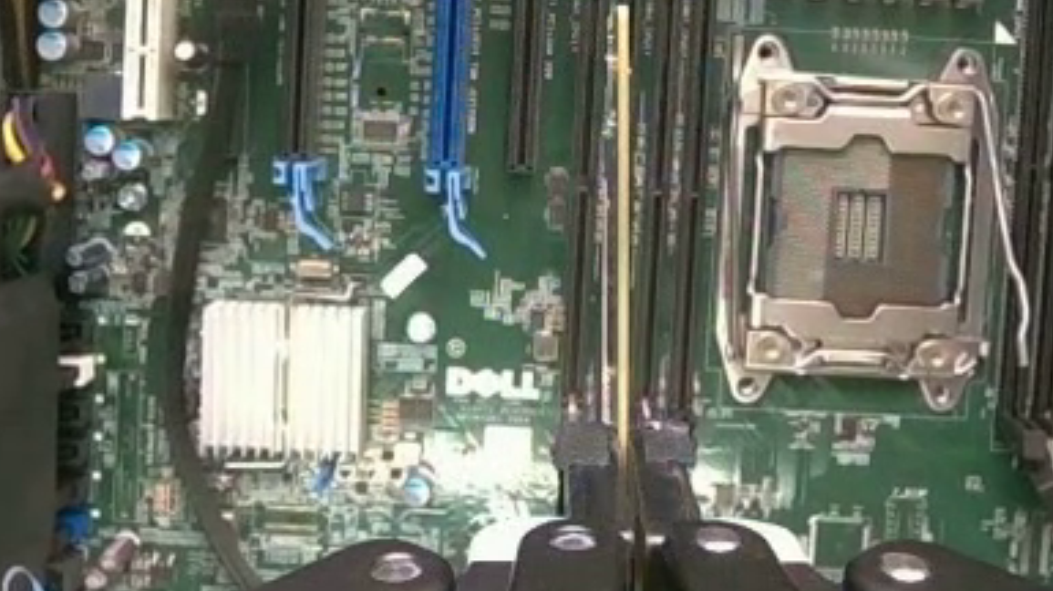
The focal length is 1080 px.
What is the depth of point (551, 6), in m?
0.30
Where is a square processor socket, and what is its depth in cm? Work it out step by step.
Position in the image: (857, 212)
Edges: (851, 375), (864, 80)
Size in pixels = √((864 - 851)² + (375 - 80)²) = 295 px
True size ≈ 8.3 cm
Distance = focal length · true size / size in pixels = 1080 · 8.3 / 295 = 30.4 cm
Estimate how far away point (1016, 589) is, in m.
0.10
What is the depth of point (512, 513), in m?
0.31
